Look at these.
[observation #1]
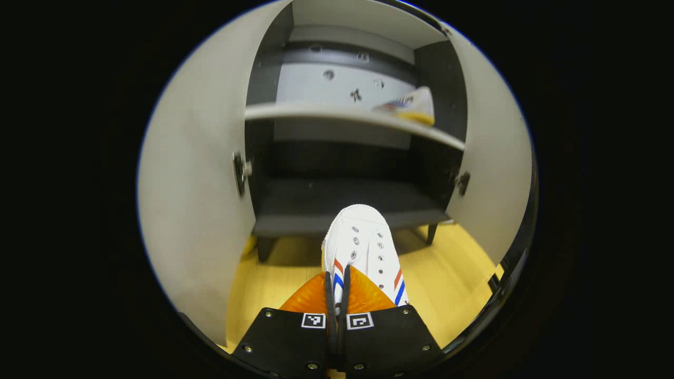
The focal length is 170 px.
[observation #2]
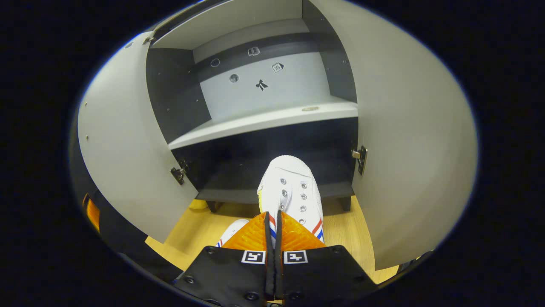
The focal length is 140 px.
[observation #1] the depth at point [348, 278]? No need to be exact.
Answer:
10 cm
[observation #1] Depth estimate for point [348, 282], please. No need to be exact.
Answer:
9 cm
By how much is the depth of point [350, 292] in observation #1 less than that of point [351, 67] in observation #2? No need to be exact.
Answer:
6 cm
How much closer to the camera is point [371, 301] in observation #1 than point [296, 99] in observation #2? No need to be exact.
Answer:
37 cm
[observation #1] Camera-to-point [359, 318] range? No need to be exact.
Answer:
5 cm
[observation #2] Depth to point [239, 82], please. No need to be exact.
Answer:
42 cm
